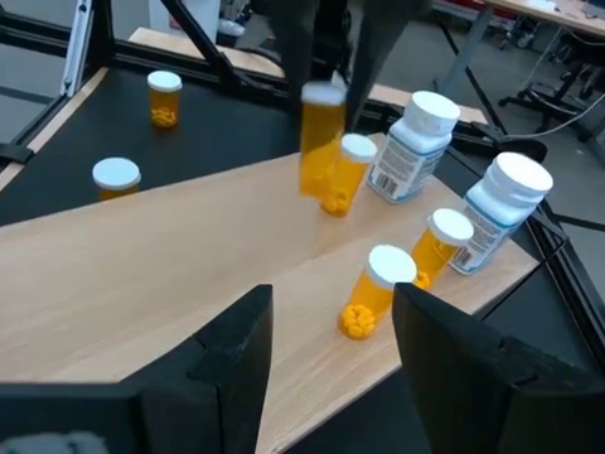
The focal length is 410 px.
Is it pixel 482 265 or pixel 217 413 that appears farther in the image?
pixel 482 265

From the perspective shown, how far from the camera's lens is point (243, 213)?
301mm

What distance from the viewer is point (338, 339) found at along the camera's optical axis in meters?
0.244

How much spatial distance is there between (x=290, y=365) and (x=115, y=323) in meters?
0.099

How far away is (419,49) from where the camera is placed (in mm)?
3594

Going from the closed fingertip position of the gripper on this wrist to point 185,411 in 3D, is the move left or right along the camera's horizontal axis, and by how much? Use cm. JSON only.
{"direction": "left", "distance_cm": 2.1}

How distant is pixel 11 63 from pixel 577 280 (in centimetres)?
269.2

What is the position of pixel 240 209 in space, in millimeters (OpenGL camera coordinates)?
(-47, 13, -302)

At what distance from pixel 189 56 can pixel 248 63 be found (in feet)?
0.405

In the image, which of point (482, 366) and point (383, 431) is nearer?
point (482, 366)

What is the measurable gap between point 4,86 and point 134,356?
7.873ft

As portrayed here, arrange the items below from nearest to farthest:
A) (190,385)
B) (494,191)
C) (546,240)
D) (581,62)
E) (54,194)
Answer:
(190,385) → (494,191) → (54,194) → (546,240) → (581,62)

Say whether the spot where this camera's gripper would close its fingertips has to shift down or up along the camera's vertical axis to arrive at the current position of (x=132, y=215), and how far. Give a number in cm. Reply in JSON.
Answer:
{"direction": "up", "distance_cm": 2.7}

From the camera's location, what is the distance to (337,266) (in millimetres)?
284

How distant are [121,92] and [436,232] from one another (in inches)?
22.71

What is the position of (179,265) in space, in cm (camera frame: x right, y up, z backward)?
(-7.8, -2.4, -25.5)

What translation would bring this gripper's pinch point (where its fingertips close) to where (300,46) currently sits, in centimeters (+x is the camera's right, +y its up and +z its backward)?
(-0.9, 11.7, -11.2)

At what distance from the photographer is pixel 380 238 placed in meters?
0.314

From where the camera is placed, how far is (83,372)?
196 mm

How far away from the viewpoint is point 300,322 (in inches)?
9.70

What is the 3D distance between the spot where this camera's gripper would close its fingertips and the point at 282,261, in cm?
16.9

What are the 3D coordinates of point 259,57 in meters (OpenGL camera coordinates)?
(-0.089, 0.344, -0.822)

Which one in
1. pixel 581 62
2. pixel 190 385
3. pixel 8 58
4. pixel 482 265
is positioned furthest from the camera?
pixel 581 62

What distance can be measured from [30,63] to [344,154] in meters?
2.565

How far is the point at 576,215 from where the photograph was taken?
229.6cm

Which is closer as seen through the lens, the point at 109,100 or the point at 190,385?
the point at 190,385

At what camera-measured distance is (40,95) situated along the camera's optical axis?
78.70 inches
